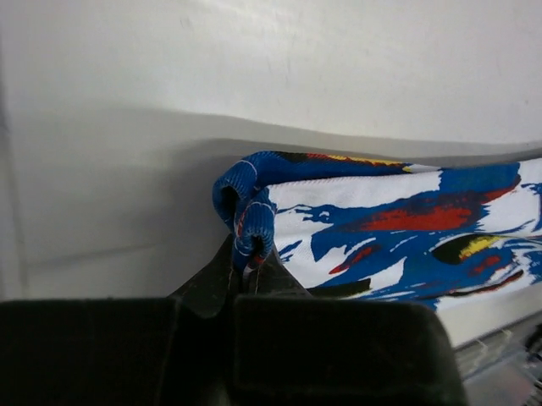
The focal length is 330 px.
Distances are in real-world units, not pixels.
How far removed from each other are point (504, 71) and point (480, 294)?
223mm

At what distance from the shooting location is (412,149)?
20.0 cm

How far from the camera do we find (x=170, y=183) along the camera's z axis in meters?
0.14

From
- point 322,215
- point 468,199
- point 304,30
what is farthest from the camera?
point 468,199

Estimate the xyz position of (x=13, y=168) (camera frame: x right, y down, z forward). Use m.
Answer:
(-0.084, -0.013, 0.110)

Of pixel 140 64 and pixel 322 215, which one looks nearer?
pixel 140 64

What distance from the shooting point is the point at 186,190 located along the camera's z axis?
14.4cm

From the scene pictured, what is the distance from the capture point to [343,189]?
16.2 cm

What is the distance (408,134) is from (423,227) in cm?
6.5

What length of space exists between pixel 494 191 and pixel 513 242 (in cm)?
9.2

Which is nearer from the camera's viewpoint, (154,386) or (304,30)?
(154,386)

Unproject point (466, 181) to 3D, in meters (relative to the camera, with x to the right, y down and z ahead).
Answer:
(0.130, -0.016, 0.213)

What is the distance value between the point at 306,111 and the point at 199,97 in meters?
0.05

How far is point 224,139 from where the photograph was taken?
14.1cm

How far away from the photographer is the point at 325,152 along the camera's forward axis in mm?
170

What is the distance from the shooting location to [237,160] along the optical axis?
149 mm

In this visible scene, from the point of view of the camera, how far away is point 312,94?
0.493 feet

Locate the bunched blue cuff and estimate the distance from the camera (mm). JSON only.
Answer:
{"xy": [247, 222], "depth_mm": 115}
